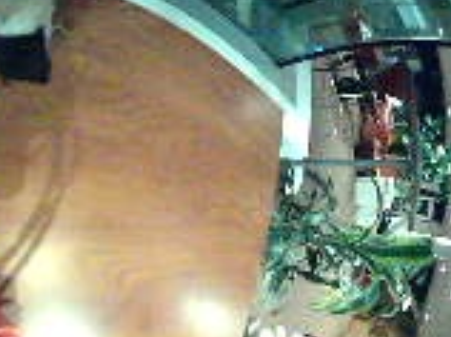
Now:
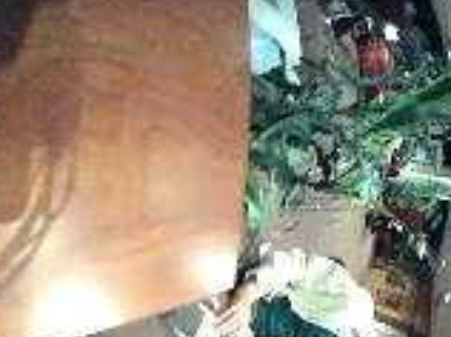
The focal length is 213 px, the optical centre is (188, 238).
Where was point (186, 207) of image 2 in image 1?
out of view
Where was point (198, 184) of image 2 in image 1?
[220, 330]
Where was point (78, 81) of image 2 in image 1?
[163, 291]
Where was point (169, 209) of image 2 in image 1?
out of view
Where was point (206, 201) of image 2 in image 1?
out of view
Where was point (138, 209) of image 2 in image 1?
out of view
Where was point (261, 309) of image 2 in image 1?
out of view
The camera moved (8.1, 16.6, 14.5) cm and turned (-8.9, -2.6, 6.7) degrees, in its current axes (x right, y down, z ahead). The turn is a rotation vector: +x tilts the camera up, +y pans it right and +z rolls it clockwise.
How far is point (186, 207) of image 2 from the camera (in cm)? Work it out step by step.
In image 1: out of view, so can't triangulate
Depth by eye ~ 24.5 cm
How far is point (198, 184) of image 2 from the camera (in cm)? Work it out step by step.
In image 1: (220, 330)
Lens distortion: too large to triangulate
Depth by eye ~ 24.7 cm
